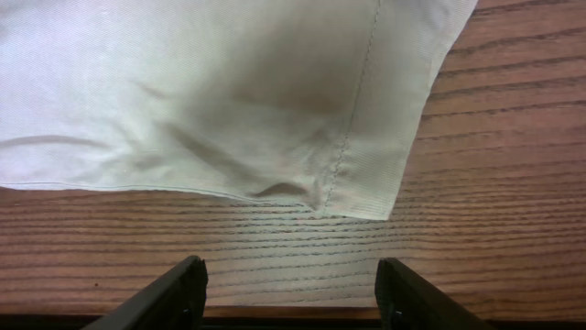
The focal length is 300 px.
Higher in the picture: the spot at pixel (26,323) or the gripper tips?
In the picture, the gripper tips appear higher than the spot at pixel (26,323).
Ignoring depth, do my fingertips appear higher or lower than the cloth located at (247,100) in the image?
The fingertips are lower in the image.
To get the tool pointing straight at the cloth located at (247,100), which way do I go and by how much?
Roughly 1.9cm to the left and 4.2cm up.
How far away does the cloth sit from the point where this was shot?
Looks like 13.1cm.
